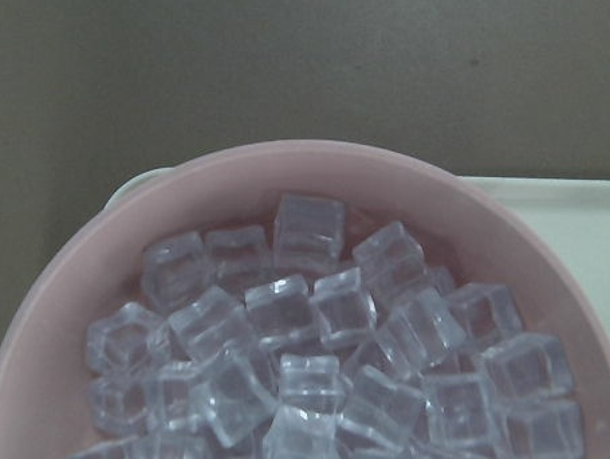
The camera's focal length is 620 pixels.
hey which is further back, the spot at (173, 153) or the spot at (435, 456)
A: the spot at (435, 456)
B: the spot at (173, 153)
-> B
What's the camera depth reading for the spot at (593, 283)?
A: 285 mm
B: 142 mm
C: 36 mm
D: 71 mm
-> A
Distance of the spot at (307, 230) from the lens?
A: 115 mm
B: 233 mm
C: 164 mm
-> B
how far is it the spot at (240, 211) to the spot at (398, 312)
A: 7 mm
B: 70 mm
C: 15 mm
D: 33 mm
-> B
The spot at (398, 312) — depth?
A: 470 mm
B: 226 mm
C: 108 mm
D: 52 mm
-> B
Between the spot at (119, 175) and the spot at (240, 211), which is at greater depth?
A: the spot at (240, 211)
B: the spot at (119, 175)
-> B
Straight-line distance, the spot at (307, 230) to the spot at (173, 153)?
A: 23 mm
B: 47 mm
C: 96 mm
-> C
